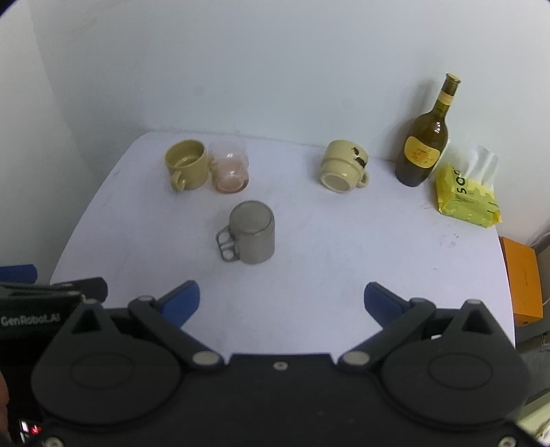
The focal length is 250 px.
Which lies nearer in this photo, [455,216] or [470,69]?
[470,69]

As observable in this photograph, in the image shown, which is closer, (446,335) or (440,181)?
(446,335)

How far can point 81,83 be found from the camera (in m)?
0.473

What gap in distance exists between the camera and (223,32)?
0.381m

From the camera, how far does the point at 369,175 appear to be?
1.778 feet

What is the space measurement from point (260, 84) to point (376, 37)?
9.94 inches

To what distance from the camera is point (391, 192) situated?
1.687ft

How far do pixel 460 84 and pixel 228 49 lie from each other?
0.470 m

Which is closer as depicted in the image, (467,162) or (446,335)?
(446,335)

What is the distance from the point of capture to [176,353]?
0.198ft

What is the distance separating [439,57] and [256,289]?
1.784 feet

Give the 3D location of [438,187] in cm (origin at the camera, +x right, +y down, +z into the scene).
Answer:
(36.4, -10.5, 50.5)

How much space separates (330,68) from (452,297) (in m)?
0.482

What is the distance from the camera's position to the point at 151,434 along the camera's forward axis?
0.034 meters

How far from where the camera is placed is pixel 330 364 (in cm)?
5.7

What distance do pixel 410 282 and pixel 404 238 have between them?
90 mm

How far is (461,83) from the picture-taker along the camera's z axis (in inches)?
14.06

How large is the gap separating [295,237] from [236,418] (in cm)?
42.1

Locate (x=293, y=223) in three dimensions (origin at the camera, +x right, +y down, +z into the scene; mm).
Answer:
(29, -19, 477)

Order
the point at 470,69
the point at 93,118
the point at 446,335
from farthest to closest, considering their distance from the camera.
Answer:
the point at 93,118
the point at 470,69
the point at 446,335

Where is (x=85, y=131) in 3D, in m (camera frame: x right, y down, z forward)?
(-0.612, -0.326, 0.617)

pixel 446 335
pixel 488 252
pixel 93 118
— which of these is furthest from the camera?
pixel 93 118

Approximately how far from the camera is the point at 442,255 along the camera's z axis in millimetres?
430
